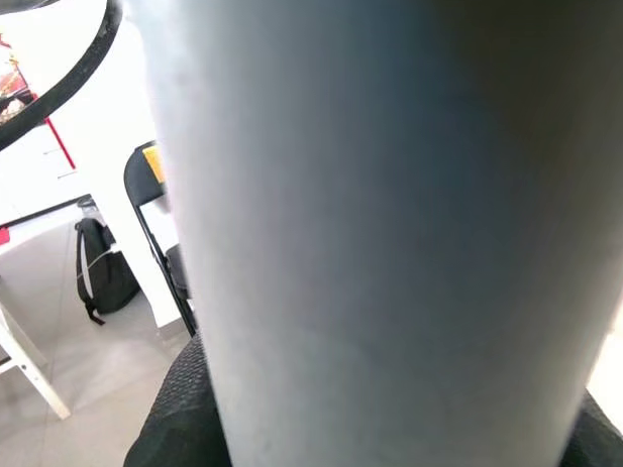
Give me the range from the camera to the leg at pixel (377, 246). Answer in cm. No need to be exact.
5 centimeters.
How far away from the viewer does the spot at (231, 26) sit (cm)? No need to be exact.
4 centimeters.
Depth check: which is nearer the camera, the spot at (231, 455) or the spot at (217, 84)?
The spot at (217, 84).
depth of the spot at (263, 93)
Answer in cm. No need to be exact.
5 centimeters.
